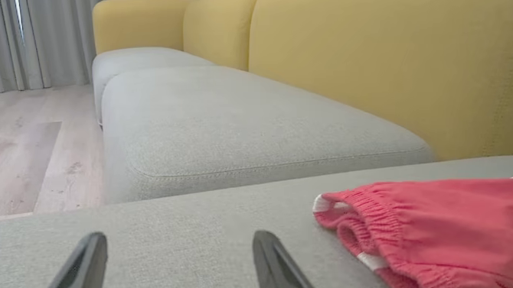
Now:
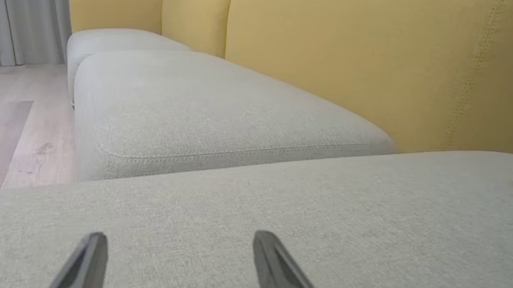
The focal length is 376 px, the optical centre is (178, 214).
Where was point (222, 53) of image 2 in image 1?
[246, 66]
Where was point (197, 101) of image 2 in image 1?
[226, 116]
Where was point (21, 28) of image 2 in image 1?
[48, 52]
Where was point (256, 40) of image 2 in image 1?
[280, 51]
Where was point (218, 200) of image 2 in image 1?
[259, 219]
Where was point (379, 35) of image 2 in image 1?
[409, 40]
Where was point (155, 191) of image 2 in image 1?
[194, 211]
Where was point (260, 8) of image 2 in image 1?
[283, 19]
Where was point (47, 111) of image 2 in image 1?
[74, 130]
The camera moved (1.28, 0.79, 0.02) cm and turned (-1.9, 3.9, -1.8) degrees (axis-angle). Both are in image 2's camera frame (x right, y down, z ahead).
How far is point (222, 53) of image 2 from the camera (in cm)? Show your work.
Match in image 1: (246, 66)
Lens distortion: small
With the camera's turn undone = (246, 66) rotated by (1.9, -3.9, 1.8) degrees = (225, 55)
Disparity in x = 225 - 222 = 3 px, too small to triangulate
Depth ≈ 158.3 cm
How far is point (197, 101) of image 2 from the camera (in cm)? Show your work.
Match in image 1: (226, 116)
Lens distortion: small
With the camera's turn undone = (226, 116) rotated by (1.9, -3.9, 1.8) degrees = (204, 104)
Disparity in x = 204 - 197 = 7 px, too small to triangulate
Depth ≈ 70.8 cm
